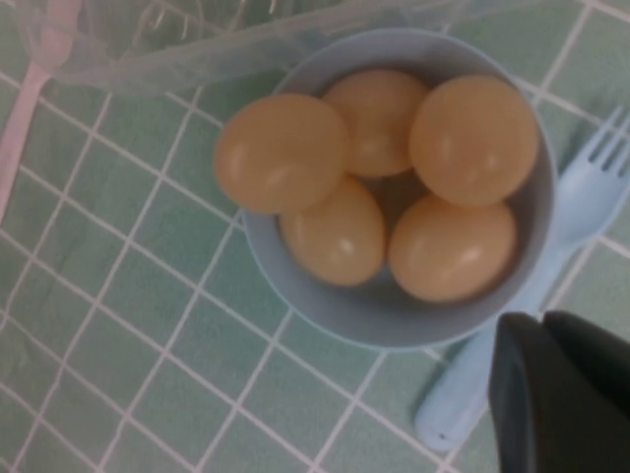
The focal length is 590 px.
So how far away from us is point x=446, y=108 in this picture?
Maybe 20.3 cm.
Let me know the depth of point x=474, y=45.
Estimated at 25.9 cm.
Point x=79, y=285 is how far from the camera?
Approximately 32.8 cm.
